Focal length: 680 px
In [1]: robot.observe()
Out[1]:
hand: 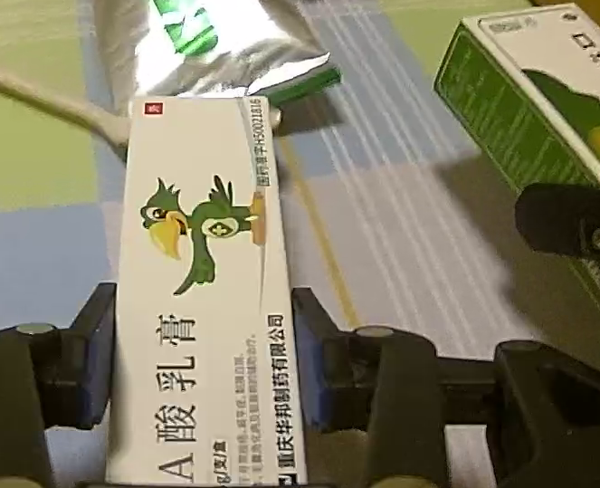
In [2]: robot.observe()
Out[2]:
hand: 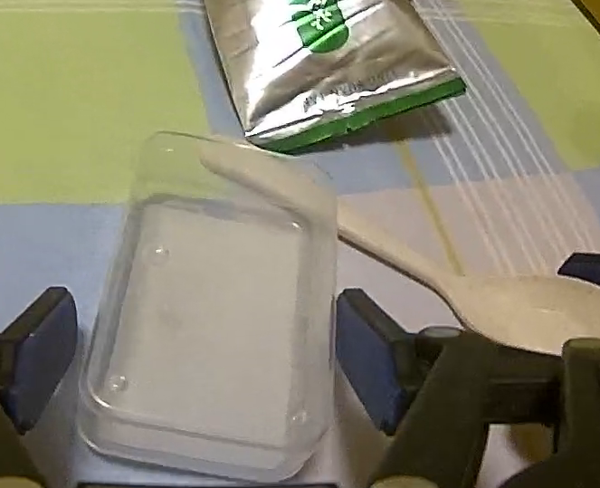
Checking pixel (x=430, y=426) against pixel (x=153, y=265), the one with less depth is pixel (x=430, y=426).
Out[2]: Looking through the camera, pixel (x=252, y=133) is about 22.6 cm away.
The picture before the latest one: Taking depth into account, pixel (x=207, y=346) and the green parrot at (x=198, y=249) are 2.4 cm apart.
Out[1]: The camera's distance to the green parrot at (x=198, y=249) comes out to 15.0 cm.
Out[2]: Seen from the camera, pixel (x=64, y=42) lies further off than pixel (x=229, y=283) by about 5.0 cm.
